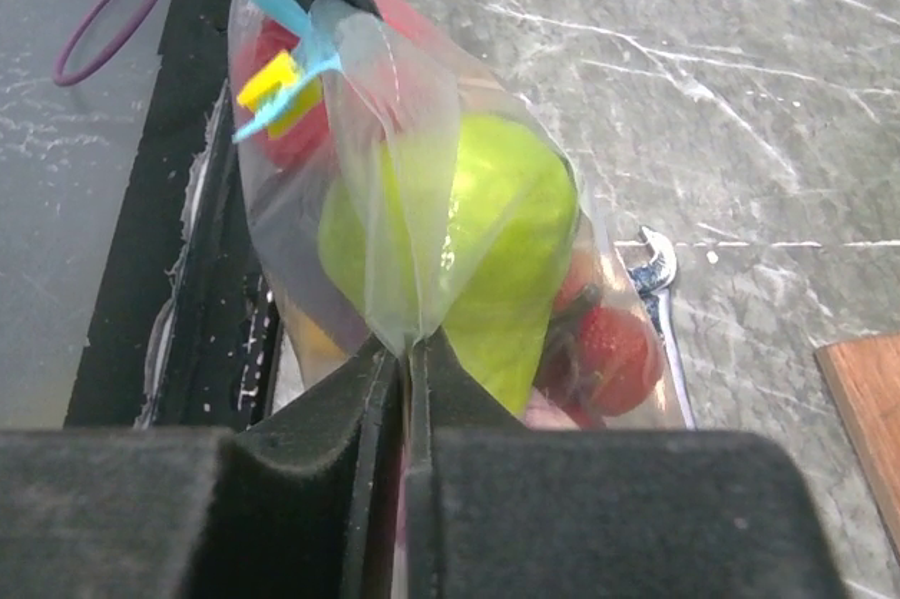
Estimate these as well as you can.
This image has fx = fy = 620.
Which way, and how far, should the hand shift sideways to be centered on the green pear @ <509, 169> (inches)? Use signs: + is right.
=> +1.0
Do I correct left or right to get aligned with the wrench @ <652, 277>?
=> right
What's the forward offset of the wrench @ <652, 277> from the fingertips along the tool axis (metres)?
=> 0.138
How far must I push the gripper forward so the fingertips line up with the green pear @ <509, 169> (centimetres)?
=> 3.8
